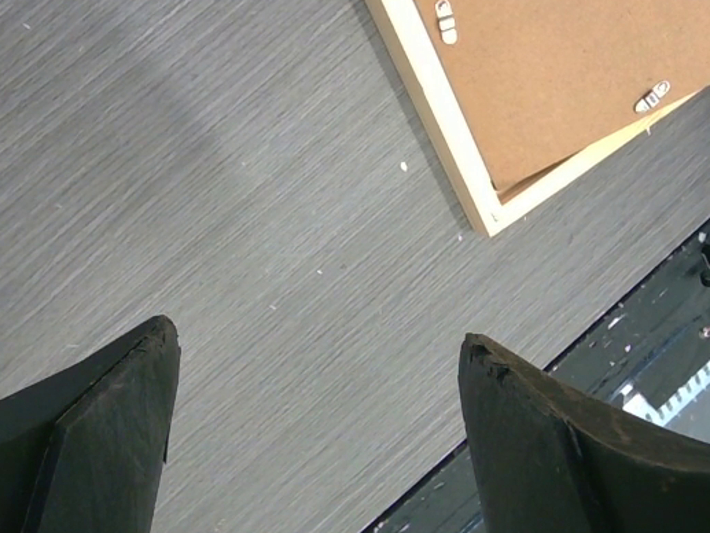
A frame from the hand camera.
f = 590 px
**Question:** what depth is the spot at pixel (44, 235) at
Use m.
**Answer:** Roughly 0.298 m

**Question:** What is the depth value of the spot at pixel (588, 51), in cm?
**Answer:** Roughly 34.5 cm

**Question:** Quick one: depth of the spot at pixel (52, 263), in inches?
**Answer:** Roughly 11.9 in

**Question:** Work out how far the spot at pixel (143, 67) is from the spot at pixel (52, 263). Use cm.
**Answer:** Roughly 11.1 cm

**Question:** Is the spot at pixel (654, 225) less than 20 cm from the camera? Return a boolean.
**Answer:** False

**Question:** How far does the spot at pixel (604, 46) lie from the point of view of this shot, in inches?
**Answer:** Roughly 13.6 in

